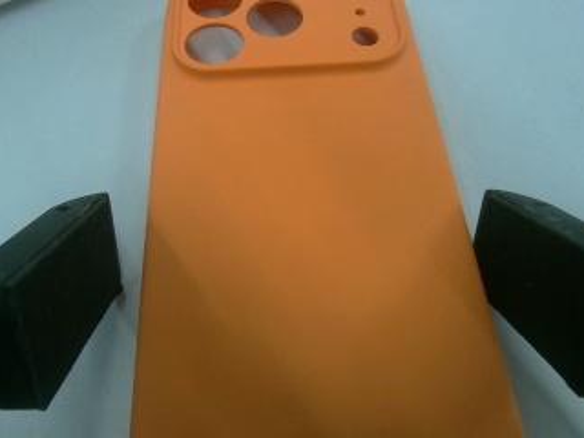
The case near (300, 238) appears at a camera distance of 0.093 metres.
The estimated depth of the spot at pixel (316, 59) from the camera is 0.112 metres.
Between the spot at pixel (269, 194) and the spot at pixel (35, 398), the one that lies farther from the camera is the spot at pixel (269, 194).
